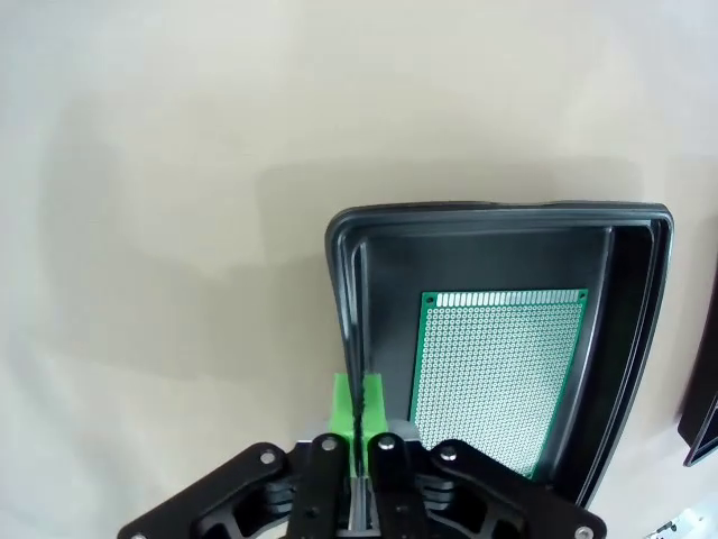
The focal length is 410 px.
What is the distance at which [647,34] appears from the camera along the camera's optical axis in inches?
5.07

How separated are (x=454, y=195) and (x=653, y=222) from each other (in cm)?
8.0

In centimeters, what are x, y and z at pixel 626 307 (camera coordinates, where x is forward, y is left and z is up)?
(15.3, -11.9, -1.5)

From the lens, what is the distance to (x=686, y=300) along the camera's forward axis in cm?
18.0

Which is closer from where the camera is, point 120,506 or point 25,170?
point 25,170

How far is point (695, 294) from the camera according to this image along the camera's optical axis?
7.07 inches

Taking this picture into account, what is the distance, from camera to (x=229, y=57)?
0.400 feet

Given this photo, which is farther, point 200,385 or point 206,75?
point 200,385

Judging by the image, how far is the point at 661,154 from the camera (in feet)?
0.489

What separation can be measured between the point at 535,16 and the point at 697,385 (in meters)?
0.245

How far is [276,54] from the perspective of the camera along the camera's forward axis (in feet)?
0.405

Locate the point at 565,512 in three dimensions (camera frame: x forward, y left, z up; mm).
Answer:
(75, -49, -57)

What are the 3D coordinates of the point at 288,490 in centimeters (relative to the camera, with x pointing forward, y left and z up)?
(9.3, 1.8, -5.6)

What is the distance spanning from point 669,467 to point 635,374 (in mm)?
198

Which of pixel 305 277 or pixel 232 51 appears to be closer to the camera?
pixel 232 51

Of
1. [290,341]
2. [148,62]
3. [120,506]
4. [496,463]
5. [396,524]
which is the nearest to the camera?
[396,524]

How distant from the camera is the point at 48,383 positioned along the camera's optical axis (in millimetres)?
155

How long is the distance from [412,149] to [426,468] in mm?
105

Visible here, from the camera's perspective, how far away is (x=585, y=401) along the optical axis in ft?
0.599

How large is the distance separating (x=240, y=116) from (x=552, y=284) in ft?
0.456

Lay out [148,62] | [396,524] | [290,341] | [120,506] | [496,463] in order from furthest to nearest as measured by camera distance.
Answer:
[120,506], [290,341], [148,62], [496,463], [396,524]

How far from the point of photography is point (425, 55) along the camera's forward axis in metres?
0.129

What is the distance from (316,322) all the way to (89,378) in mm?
115
